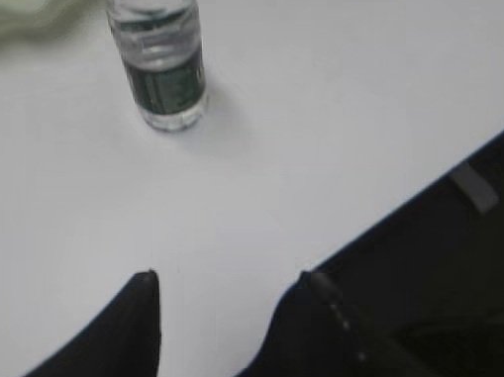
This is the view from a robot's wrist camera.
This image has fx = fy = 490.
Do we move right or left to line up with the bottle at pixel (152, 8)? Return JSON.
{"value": "left"}
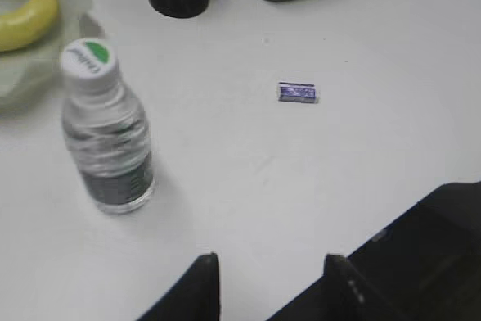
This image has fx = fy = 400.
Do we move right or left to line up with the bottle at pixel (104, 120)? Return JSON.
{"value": "left"}
